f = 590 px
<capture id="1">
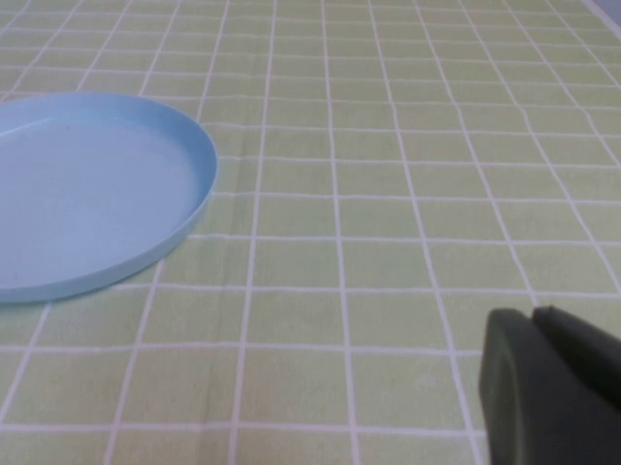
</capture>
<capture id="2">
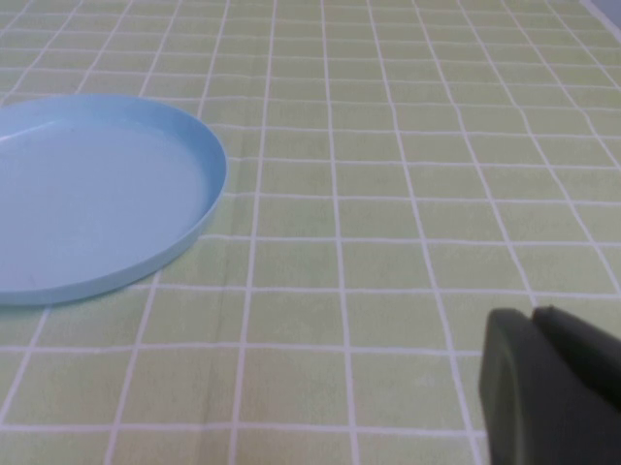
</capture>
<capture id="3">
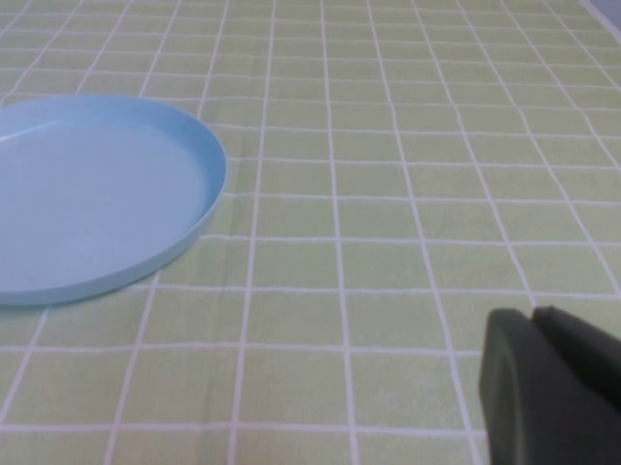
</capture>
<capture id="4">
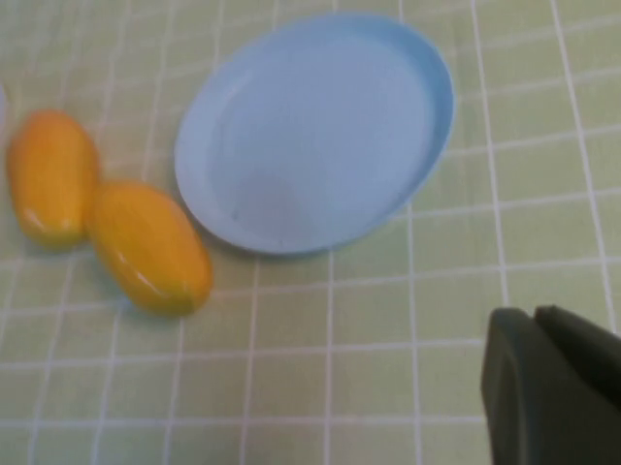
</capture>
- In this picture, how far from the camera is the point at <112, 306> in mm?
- ~400 millimetres.
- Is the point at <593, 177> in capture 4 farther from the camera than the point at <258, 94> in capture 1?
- No.
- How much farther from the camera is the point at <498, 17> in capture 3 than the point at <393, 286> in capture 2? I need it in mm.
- 280 millimetres.
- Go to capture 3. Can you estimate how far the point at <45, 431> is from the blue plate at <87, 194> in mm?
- ~158 millimetres.
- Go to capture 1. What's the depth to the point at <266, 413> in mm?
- ~256 millimetres.
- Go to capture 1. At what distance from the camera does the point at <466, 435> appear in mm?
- ~253 millimetres.
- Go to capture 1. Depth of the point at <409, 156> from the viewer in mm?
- ~406 millimetres.
